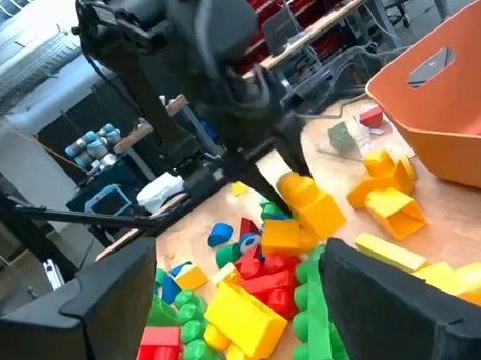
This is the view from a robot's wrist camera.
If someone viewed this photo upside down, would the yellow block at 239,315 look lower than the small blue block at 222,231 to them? no
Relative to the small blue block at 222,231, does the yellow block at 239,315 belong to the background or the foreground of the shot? the foreground
